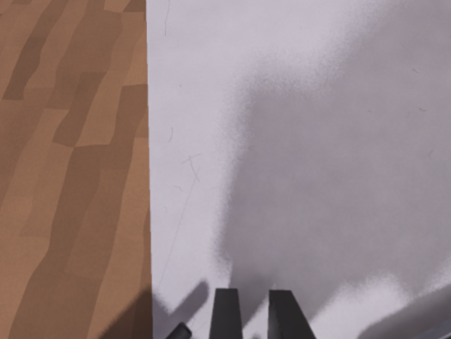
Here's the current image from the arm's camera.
Which way to the surface at (436, 18) from the tool tip, left or right? -> Right, no doubt.
Which way to the surface at (386, 231) from the tool tip, left or right? -> Right, no doubt.
Which way to the surface at (110, 59) from the tool tip, left or right? -> Left, no doubt.
in gripper-cam coordinates, is the surface at (110, 59) an up move or a down move? -> Up in the wrist-cam view.
Estimate the vertical offset, in the end effector's frame, from the end-effector axis to the surface at (386, 231). -> It's 0.7 inches up.
